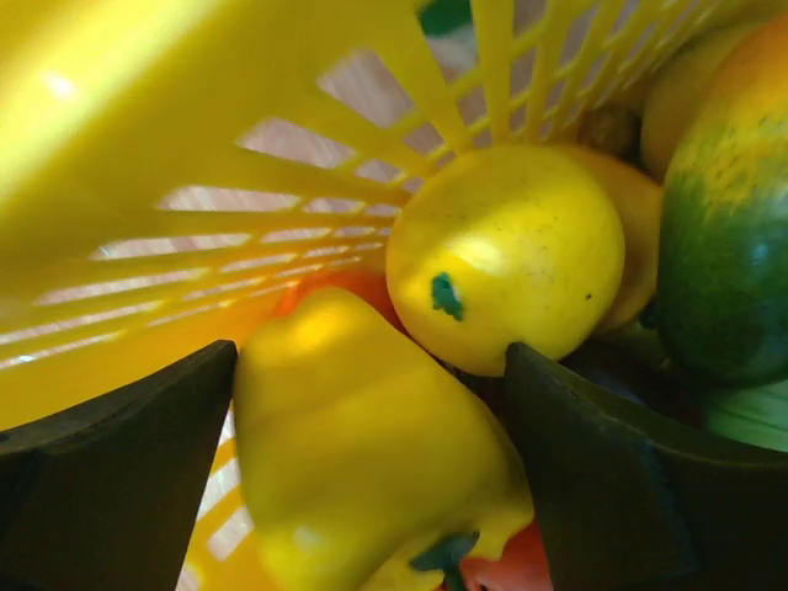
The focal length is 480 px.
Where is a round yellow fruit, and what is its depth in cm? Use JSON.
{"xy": [511, 253], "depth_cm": 13.8}
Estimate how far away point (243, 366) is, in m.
0.141
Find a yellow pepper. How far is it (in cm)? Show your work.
Position in the image: (356, 456)
Endpoints: (245, 503), (470, 392)
Span in pixels = sqrt((470 - 245)**2 + (503 - 392)**2) = 251 px
Real span ~ 6.4 cm
Depth = focal length * real span / span in pixels = 480 * 6.4 / 251 = 12.2 cm
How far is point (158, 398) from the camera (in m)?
0.102
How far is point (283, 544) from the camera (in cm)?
10.8
